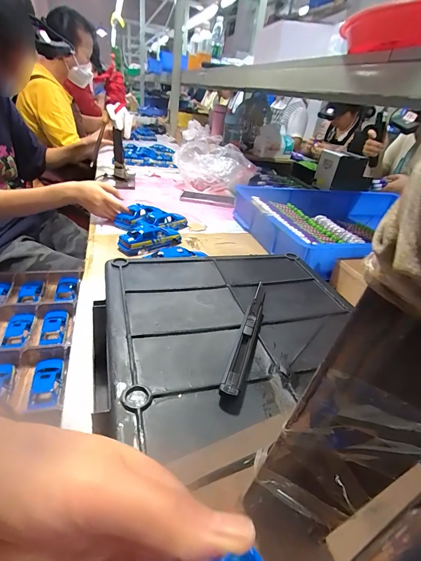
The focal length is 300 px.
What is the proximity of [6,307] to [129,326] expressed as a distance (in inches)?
23.79

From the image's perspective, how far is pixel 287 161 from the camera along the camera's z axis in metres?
1.401

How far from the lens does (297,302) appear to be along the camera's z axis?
0.352m

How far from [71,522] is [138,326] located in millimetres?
185

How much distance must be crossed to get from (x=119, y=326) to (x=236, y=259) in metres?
0.199

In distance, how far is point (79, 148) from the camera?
1.023 metres

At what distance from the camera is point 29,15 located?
0.729 metres

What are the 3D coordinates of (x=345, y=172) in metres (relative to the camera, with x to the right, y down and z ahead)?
(0.526, -0.421, 1.166)

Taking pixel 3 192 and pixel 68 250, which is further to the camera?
pixel 68 250

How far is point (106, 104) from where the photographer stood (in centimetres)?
84.8

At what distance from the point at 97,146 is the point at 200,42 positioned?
3.598 feet

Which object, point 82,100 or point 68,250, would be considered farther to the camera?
point 82,100

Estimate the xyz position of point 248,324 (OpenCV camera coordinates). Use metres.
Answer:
(0.037, 0.043, 0.289)

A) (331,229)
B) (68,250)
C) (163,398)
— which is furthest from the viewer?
(68,250)

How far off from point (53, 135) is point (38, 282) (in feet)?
2.325

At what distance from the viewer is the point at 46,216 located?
1.059m

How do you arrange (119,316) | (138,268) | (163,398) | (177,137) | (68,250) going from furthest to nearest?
1. (177,137)
2. (68,250)
3. (138,268)
4. (119,316)
5. (163,398)

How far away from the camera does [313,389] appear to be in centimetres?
9.6

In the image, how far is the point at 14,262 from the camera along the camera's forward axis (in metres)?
0.890

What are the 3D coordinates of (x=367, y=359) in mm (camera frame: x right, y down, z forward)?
(52, 26, 99)

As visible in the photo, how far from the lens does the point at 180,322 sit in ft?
0.966

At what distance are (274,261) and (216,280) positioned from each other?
0.113 meters

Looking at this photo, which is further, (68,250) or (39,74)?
(39,74)
